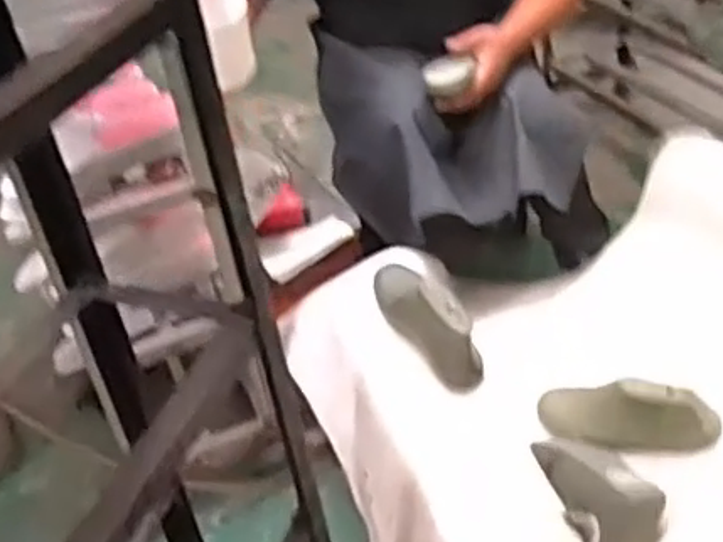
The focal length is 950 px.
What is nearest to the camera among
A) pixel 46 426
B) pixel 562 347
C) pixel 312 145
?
pixel 562 347

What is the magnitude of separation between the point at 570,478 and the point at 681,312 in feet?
1.671

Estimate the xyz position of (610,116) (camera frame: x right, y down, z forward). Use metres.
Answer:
(0.691, -0.428, 2.564)

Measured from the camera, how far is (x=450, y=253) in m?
2.006

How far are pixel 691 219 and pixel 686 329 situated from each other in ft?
0.752

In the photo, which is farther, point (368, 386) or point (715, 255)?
point (715, 255)

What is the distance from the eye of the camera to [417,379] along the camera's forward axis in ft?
4.445

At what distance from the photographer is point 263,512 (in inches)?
62.45

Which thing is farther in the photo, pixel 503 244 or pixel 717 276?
pixel 503 244

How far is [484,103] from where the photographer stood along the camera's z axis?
1580 millimetres

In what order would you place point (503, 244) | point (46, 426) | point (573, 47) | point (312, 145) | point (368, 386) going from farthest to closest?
point (312, 145), point (573, 47), point (503, 244), point (46, 426), point (368, 386)

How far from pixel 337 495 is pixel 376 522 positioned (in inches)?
9.58

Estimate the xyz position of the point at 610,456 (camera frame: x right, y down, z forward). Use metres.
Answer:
(0.325, 0.243, 1.219)

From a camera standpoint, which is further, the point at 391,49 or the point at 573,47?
the point at 573,47

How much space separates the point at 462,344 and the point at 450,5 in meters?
0.704

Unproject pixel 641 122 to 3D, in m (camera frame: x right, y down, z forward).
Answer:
(0.755, -0.403, 2.491)

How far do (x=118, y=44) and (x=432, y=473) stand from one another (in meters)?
0.656

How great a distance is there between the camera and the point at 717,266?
1.542 metres

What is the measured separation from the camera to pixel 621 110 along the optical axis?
251.6 centimetres

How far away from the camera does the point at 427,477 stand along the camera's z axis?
1117mm

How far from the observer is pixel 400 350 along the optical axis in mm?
1376

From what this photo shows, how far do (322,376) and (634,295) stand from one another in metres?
0.558

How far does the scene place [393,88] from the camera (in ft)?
5.287
